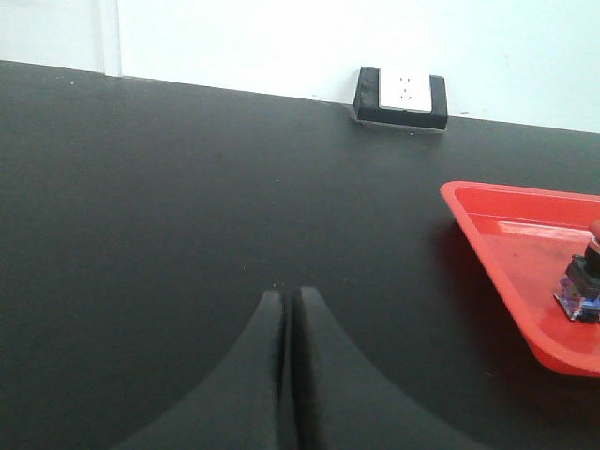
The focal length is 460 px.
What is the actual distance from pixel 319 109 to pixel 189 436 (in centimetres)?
76.0

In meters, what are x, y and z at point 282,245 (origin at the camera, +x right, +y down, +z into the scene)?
(-0.007, 0.037, 0.419)

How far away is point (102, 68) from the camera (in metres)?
0.823

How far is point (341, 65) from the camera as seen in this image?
2.668 feet

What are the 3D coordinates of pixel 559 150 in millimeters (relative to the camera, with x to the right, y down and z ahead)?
(425, -84, 741)

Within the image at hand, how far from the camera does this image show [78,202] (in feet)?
1.452

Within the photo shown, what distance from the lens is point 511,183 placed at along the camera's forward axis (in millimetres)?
607

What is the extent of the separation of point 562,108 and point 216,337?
2.614 feet

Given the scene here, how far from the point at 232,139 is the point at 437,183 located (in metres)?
0.272

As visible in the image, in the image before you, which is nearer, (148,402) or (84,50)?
(148,402)

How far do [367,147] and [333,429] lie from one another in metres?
0.617

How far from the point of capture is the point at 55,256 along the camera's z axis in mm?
368

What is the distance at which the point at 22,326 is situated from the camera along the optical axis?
302 millimetres

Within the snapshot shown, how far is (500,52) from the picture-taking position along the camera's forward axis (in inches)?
31.41

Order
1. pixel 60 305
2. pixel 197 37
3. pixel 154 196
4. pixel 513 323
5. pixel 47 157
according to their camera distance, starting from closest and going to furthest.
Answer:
pixel 60 305 < pixel 513 323 < pixel 154 196 < pixel 47 157 < pixel 197 37

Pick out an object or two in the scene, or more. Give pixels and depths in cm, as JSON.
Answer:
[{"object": "wall", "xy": [282, 38], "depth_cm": 79.6}]

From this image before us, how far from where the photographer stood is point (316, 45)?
2.623ft
